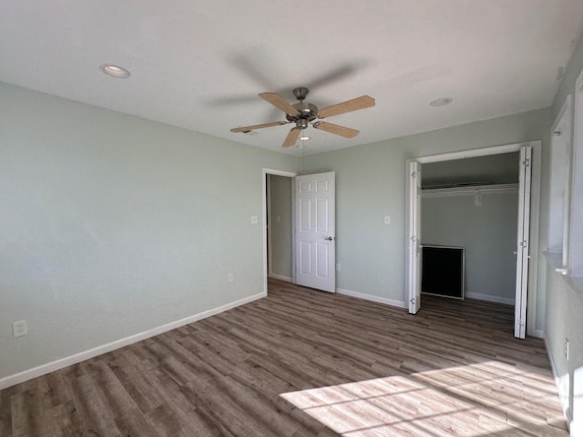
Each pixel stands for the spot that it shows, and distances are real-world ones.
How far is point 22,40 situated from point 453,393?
12.4 feet

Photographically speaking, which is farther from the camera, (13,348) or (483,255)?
(483,255)

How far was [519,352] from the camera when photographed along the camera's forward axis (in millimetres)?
2524

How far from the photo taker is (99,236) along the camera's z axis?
2.49m

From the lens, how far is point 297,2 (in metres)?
1.33

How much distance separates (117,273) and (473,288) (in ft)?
16.2

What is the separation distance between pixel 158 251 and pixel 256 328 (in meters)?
1.47

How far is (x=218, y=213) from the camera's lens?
11.7ft

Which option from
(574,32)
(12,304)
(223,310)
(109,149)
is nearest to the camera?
(574,32)

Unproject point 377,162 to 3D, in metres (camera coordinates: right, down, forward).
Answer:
(1.27, -0.82, 3.90)

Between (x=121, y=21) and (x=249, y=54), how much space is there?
0.73 meters

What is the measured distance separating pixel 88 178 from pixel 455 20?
3.09 meters

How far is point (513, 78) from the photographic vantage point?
7.02ft

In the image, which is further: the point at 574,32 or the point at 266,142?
the point at 266,142

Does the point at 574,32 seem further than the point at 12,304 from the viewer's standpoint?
No

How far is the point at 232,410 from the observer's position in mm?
1766

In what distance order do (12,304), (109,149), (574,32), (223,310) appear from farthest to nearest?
(223,310) → (109,149) → (12,304) → (574,32)

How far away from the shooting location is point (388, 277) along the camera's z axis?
3.84 metres

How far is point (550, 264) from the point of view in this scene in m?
2.34

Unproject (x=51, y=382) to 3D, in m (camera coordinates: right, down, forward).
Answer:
(-1.99, 1.36, 2.06)

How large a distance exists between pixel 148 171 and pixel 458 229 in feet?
15.0

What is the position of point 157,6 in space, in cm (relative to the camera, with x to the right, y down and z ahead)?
(-70, -109, 133)

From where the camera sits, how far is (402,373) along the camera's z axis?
86.8 inches
